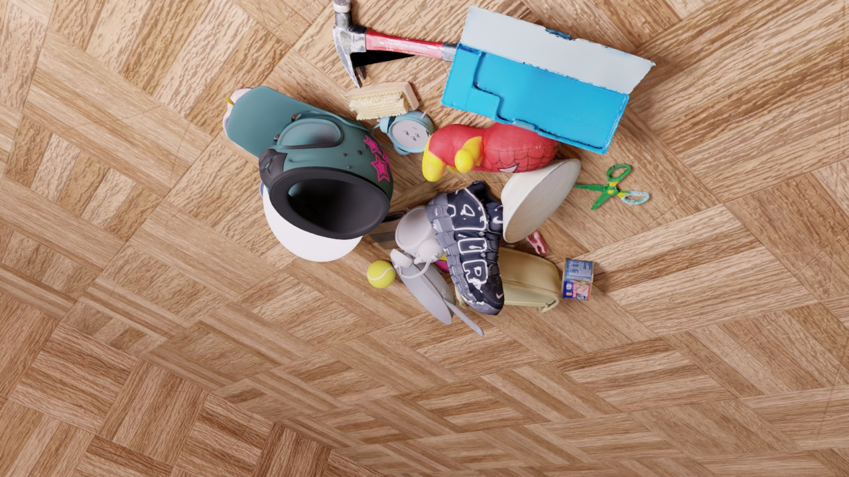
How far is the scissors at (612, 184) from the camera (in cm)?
103.4
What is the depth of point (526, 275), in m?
1.215
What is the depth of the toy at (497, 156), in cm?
95.1
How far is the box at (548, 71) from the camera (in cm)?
81.7
